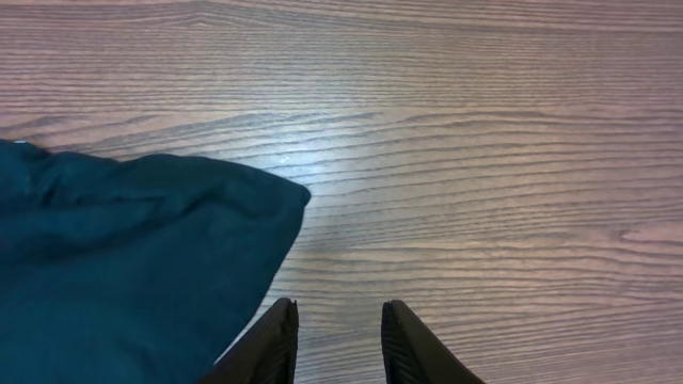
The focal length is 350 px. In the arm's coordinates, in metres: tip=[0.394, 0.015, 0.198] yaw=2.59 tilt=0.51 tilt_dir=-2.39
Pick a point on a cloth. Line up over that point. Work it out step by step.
Cloth: pixel (147, 239)
Where the gripper would land: (304, 245)
Error right in the picture ~ -0.127 m
Error up in the picture ~ 0.005 m
Picture right, in the arm's axes = (cos(yaw), sin(yaw)) = (cos(2.59), sin(2.59)) = (-0.852, 0.524)
Picture up, in the arm's axes = (-sin(yaw), cos(yaw)) = (-0.524, -0.852)
Move = error right * picture right + error up * picture up = -0.127 * (-0.852, 0.524) + 0.005 * (-0.524, -0.852) = (0.106, -0.071) m
Goal = tip + move = (0.394, 0.015) + (0.106, -0.071) = (0.500, -0.056) m
Length of the move = sqrt(0.106**2 + (-0.071)**2) = 0.128 m
Lined up before the move (within 0.02 m)? 0.128 >= 0.02, so no
